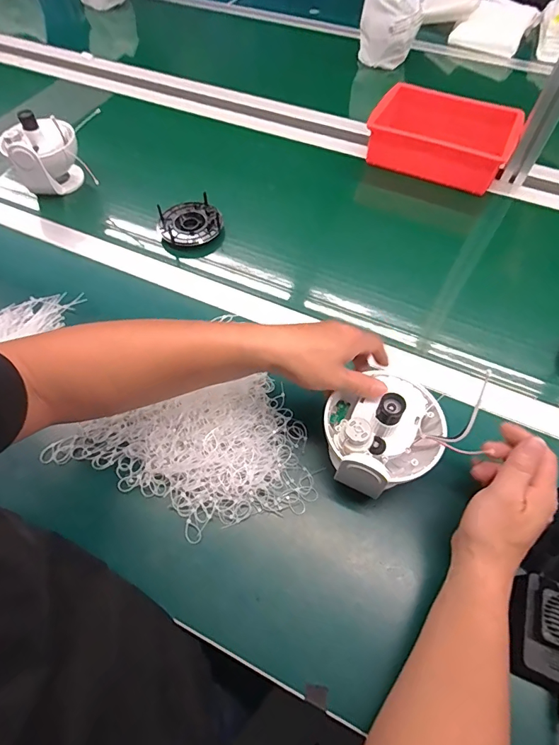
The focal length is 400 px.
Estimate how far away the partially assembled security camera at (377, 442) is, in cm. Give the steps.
Edge pixels: (376, 370), (376, 499)
Real size ≈ 12.8 cm
Size in the image = 499 - 370 = 129 px
Depth = focal length × real size / size in the image = 400 × 12.8 / 129 = 39.7 cm
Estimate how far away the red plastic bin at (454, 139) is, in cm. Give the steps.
Edge pixels: (367, 121), (511, 155)
Real size ≈ 27.2 cm
Size in the image = √((511 - 367)² + (155 - 121)²) = 148 px
Depth = focal length × real size / size in the image = 400 × 27.2 / 148 = 73.5 cm
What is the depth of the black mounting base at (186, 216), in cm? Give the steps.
Edge pixels: (158, 231), (221, 214)
Real size ≈ 10.5 cm
Size in the image = √((221 - 158)² + (231 - 214)²) = 65 px
Depth = focal length × real size / size in the image = 400 × 10.5 / 65 = 64.6 cm
